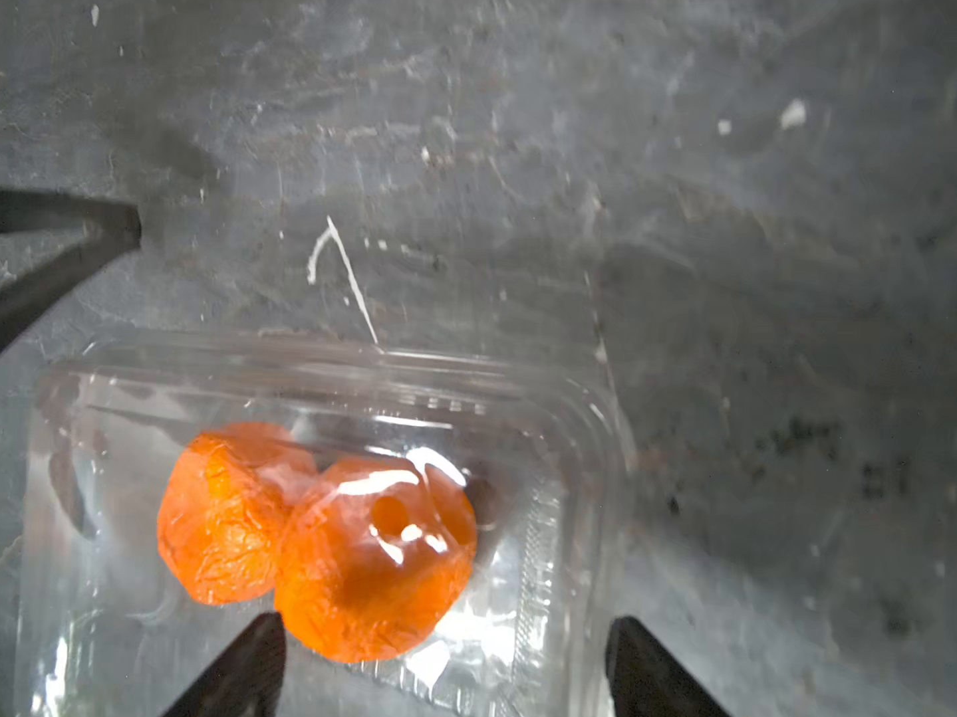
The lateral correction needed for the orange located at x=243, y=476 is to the left.
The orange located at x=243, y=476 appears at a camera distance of fourteen centimetres.
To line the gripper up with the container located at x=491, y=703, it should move one centimetre to the right and seven centimetres down.
